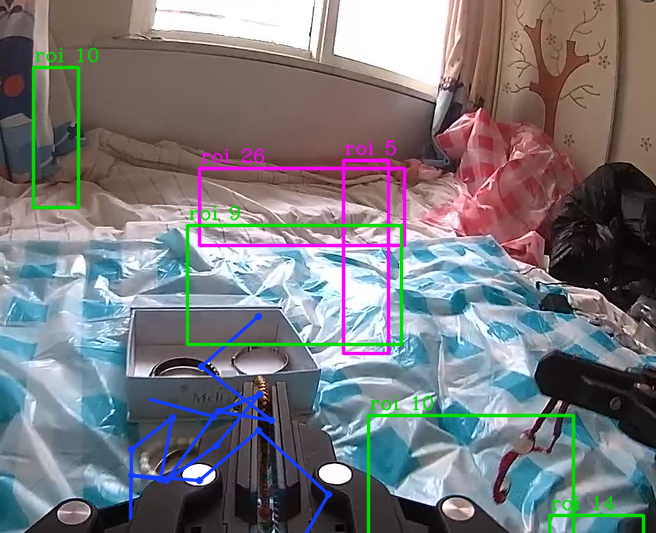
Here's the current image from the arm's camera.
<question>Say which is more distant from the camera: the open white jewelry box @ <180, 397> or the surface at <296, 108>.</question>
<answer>The surface at <296, 108> is more distant.</answer>
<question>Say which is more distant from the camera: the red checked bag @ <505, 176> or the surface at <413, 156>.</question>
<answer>The surface at <413, 156> is further.</answer>
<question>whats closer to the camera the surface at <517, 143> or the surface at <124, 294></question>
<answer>The surface at <124, 294> is closer to the camera.</answer>
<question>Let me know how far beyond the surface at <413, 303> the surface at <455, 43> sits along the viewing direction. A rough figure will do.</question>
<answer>Close to 0.75 metres.</answer>
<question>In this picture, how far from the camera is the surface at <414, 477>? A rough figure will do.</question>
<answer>Depth: 0.31 metres.</answer>
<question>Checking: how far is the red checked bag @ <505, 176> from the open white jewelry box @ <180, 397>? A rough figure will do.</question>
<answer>About 1.20 metres.</answer>
